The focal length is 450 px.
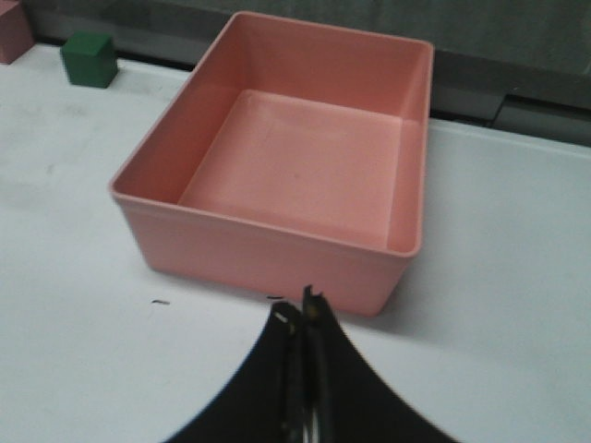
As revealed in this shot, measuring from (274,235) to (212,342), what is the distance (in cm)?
11.0

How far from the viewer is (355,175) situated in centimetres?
51.6

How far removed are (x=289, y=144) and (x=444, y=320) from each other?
0.267 m

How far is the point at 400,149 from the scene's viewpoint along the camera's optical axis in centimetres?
54.5

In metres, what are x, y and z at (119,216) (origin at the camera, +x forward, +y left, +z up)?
(0.459, 0.174, -0.006)

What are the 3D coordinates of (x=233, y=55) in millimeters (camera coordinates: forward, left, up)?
(552, 72, 187)

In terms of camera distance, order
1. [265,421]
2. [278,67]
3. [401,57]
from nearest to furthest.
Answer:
[265,421], [401,57], [278,67]

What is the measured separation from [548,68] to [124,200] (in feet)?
1.573

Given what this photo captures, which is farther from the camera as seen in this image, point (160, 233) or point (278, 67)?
point (278, 67)

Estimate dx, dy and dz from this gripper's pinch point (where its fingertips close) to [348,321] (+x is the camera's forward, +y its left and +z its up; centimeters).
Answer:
(27.6, -4.5, -6.4)

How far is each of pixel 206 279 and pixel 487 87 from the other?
0.406m

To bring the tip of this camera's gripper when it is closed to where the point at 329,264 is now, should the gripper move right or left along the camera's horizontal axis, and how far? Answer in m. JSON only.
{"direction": "right", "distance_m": 0.025}

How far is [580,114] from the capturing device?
1.838 ft

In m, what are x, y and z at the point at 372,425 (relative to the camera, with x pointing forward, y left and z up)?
(0.063, -0.011, -0.030)

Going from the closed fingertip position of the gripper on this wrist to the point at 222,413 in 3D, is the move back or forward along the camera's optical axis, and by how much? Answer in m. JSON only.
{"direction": "back", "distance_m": 0.049}

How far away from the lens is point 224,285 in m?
0.411

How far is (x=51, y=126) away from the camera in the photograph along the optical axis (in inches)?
21.50

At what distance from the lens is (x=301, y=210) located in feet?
1.556

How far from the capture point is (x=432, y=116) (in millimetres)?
611

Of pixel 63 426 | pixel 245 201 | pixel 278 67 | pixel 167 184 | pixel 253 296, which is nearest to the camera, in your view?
pixel 63 426

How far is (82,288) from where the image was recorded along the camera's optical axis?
400mm

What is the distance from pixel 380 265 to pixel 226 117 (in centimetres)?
32.4

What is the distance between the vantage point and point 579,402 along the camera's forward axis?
0.356 m

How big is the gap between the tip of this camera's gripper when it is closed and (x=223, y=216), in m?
0.224

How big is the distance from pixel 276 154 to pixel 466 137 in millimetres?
243

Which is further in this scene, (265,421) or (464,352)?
(464,352)
